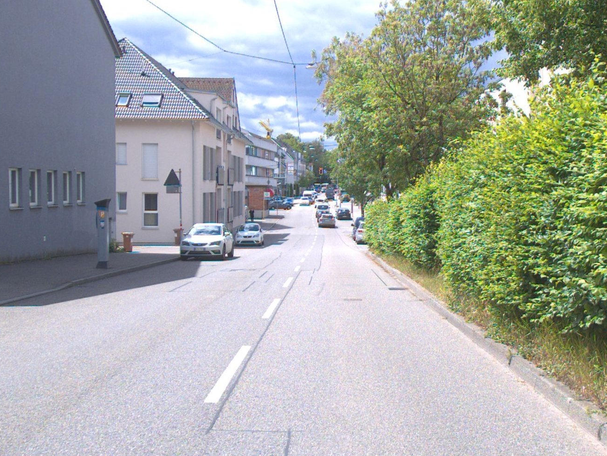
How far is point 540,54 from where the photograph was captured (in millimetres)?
13532

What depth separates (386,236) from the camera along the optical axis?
28.7m

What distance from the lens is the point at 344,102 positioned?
27.8 m

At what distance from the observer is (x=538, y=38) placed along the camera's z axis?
12811 millimetres

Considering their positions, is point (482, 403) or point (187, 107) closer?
point (482, 403)

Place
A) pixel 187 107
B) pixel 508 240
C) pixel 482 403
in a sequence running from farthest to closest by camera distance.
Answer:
1. pixel 187 107
2. pixel 508 240
3. pixel 482 403

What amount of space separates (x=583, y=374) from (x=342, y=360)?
114 inches

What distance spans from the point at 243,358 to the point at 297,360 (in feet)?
2.12

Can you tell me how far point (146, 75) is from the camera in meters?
50.1

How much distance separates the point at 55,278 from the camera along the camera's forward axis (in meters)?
19.6

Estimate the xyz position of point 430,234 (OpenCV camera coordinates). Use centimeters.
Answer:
(306, 14, 1792)

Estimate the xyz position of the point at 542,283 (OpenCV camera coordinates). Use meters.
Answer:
(2.63, 0.59, 8.10)

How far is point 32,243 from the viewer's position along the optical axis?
25737mm

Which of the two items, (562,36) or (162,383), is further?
(562,36)

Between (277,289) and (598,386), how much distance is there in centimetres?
1180

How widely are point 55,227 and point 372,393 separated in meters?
23.1

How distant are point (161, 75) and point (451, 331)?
138ft

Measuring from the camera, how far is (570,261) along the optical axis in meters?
6.62

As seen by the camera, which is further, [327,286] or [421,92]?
[421,92]

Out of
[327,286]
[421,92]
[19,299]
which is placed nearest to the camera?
[19,299]

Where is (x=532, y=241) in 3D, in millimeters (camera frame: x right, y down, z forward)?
(2278, 125, 7316)

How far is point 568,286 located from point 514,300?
1.50m

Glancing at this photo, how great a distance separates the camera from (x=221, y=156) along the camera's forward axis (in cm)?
5685
